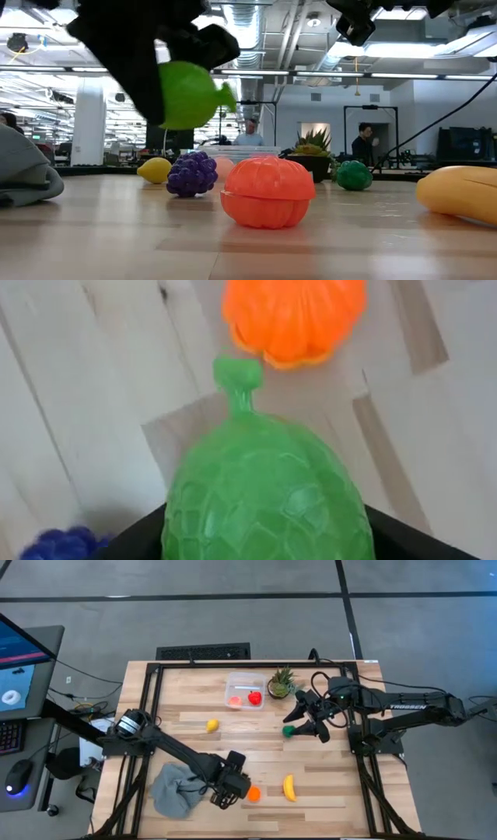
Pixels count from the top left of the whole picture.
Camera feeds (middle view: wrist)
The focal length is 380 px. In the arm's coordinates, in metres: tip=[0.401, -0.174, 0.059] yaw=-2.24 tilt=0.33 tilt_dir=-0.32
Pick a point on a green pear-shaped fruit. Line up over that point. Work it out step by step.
Green pear-shaped fruit: pixel (265, 545)
Going straight down, the gripper lands at: (259, 519)
Gap right in the picture: about 0.003 m
Gap up in the picture: about 0.003 m
Picture right, in the arm's axes = (cos(yaw), sin(yaw)) = (cos(-2.24), sin(-2.24)) = (-0.620, -0.784)
Picture up, in the arm's axes = (-sin(yaw), cos(yaw)) = (0.784, -0.620)
Move = gap right * picture right + gap up * picture up = 0.003 * (-0.620, -0.784) + 0.003 * (0.784, -0.620) = (0.000, -0.004) m
Target = tip + move = (0.401, -0.174) + (0.000, -0.004) = (0.401, -0.178) m
Distance to move = sqrt(0.000^2 + (-0.004)^2) = 0.004 m
Lined up before the move (within 0.02 m)? 0.004 < 0.02, so yes
